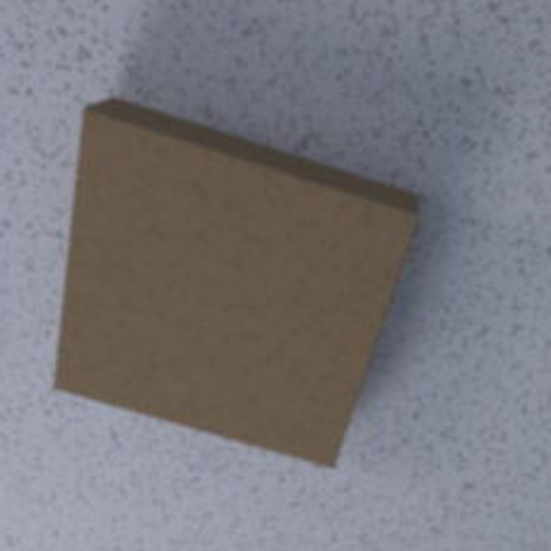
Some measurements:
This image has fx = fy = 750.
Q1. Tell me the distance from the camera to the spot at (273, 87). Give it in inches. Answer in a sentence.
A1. The spot at (273, 87) sits about 12.7 inches away.

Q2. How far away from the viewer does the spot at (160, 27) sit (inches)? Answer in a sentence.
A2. The camera is 12.7 inches from the spot at (160, 27).

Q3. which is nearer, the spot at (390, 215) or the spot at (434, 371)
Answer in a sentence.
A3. The spot at (390, 215) is nearer.

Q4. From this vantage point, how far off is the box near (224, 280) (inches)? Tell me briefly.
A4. About 12.5 inches.

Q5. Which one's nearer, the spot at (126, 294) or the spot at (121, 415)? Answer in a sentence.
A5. The spot at (126, 294) is the nearer one.

